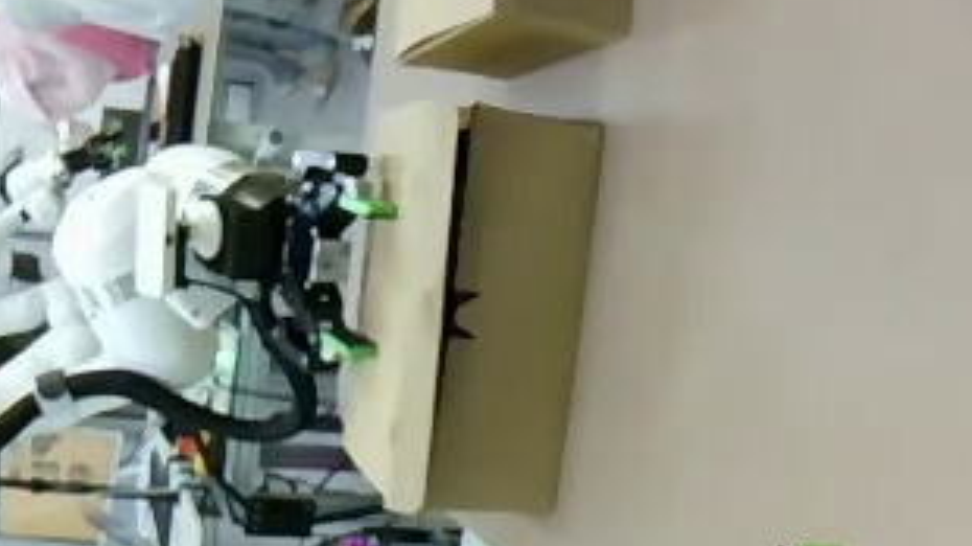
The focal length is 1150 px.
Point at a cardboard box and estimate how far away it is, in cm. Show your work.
Pixel: (456, 415)
Opposite edges: (444, 505), (491, 106)
Size in the image = √((491 − 444)² + (505 − 106)²) = 402 px
Physical size ≈ 23.4 cm
Distance = focal length × physical size / size in the image = 1150 × 23.4 / 402 = 66.9 cm
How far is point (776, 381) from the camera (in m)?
0.496
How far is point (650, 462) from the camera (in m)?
0.590
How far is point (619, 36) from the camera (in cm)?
65.4
